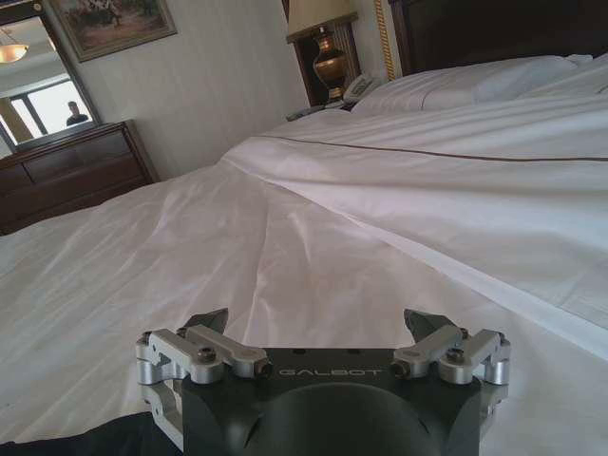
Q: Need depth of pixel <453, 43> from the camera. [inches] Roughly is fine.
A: 59 inches.
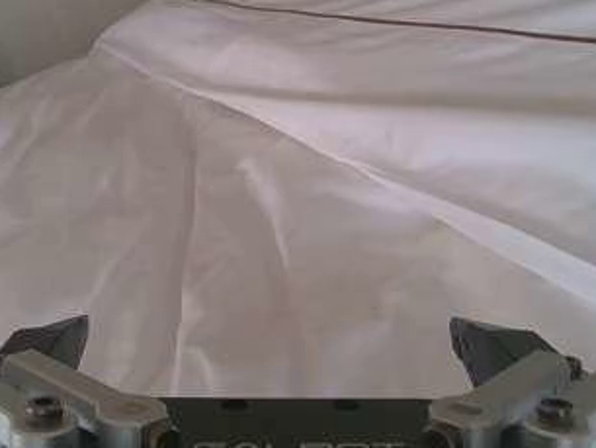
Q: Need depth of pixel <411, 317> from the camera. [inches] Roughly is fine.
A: 19 inches.
